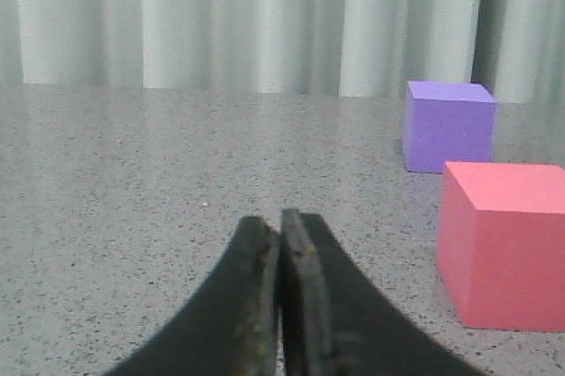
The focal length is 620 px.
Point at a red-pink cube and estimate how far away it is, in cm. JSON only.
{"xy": [524, 232], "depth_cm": 27.5}
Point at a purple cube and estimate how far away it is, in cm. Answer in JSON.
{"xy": [448, 115], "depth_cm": 46.6}
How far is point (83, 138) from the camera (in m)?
0.544
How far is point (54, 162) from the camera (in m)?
0.485
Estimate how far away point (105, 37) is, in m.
0.748
